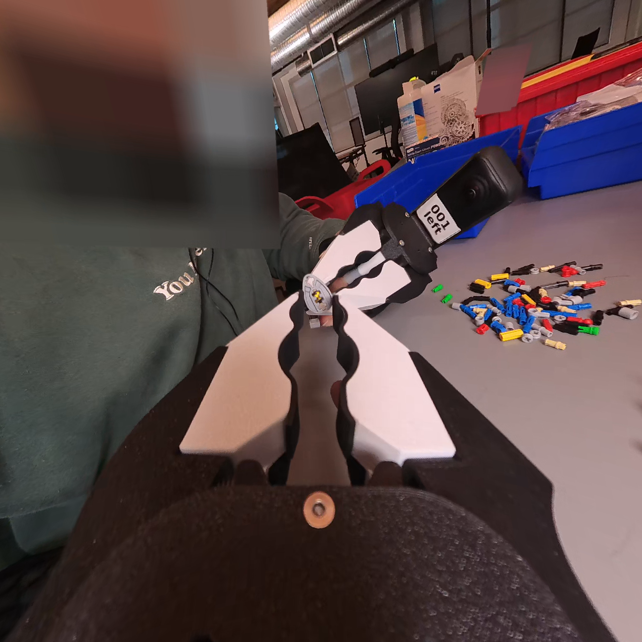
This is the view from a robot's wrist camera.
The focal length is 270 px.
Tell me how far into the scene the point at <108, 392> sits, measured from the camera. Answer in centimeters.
22.6
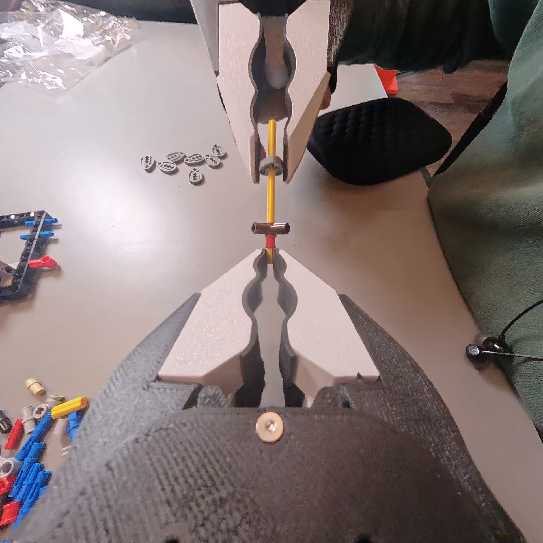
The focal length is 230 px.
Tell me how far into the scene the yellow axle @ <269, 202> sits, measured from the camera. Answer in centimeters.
13.9
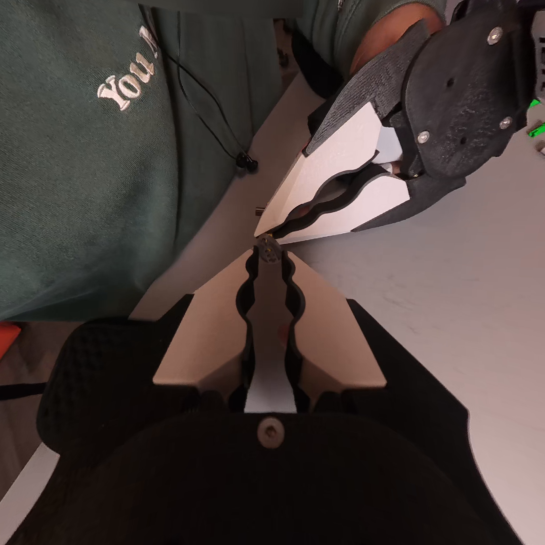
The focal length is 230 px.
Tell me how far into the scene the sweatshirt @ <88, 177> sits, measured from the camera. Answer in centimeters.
16.6
